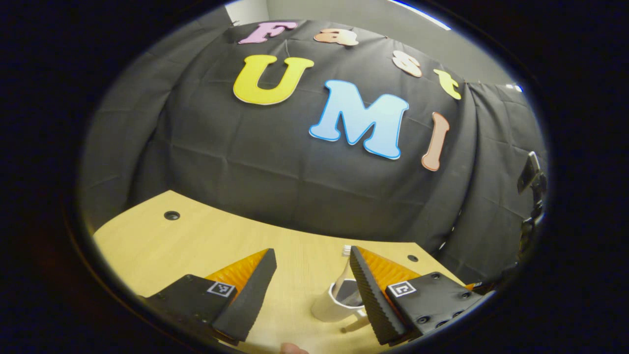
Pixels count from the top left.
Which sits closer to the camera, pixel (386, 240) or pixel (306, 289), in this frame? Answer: Pixel (306, 289)
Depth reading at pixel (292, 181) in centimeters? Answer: 69.9 centimetres
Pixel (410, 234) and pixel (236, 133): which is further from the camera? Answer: Pixel (410, 234)
